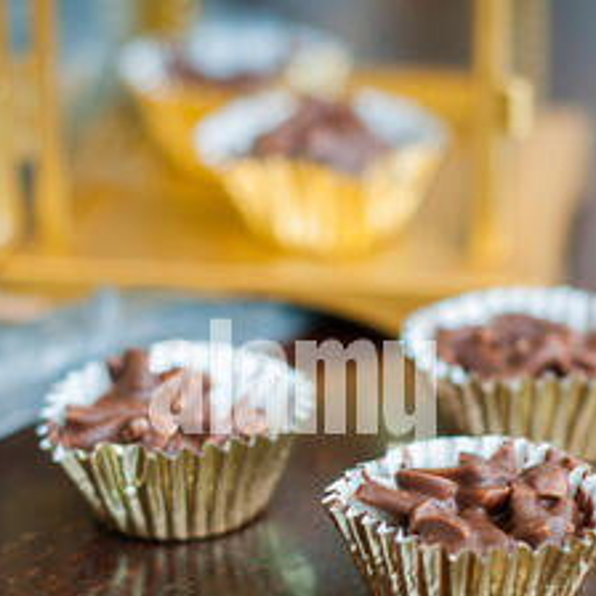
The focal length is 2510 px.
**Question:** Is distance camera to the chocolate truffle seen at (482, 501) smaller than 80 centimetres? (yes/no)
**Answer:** Yes

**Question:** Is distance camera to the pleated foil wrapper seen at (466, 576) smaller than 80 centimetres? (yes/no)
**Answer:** Yes

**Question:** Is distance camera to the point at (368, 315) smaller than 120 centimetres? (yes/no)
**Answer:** Yes

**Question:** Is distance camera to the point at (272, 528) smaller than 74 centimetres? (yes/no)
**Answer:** Yes

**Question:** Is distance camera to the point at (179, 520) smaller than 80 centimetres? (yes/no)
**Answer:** Yes

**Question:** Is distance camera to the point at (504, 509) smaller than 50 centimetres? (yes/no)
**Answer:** Yes

